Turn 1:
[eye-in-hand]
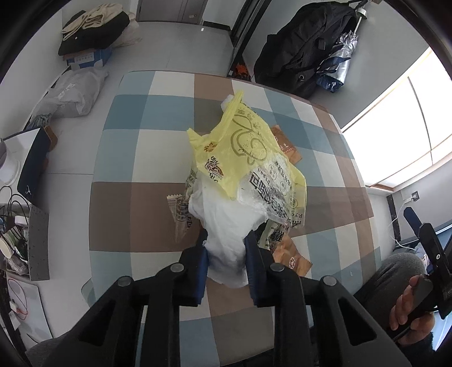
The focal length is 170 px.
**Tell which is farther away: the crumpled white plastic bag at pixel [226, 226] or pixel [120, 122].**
I'd go with pixel [120, 122].

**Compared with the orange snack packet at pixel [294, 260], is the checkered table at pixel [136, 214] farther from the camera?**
No

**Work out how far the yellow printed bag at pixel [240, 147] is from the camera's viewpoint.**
I'd say 12.2 cm.

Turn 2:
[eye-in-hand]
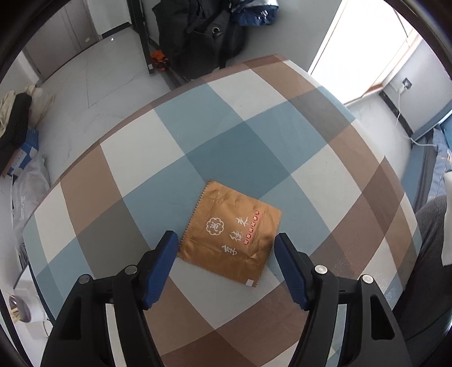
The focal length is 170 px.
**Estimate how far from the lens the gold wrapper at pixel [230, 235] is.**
Roughly 12.0 cm.

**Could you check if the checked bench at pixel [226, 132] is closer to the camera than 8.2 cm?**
No

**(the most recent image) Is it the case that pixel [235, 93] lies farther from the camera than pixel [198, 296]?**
Yes

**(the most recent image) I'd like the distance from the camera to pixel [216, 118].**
It's roughly 14.9 cm from the lens.

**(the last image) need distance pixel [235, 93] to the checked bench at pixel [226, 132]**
About 5.3 cm.

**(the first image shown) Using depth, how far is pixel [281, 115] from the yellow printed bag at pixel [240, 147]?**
Roughly 18.5 cm in a straight line.

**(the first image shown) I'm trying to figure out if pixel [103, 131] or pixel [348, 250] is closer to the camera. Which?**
Pixel [103, 131] is the nearer one.

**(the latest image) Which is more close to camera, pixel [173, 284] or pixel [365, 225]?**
Pixel [173, 284] is closer to the camera.

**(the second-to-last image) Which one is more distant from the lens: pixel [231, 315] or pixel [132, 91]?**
Pixel [132, 91] lies farther out.

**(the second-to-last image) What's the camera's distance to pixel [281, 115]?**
Maybe 25.8 cm.

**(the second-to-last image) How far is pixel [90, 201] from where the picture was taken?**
That's 12.5 cm.

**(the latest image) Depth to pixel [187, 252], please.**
Looks like 11.6 cm.

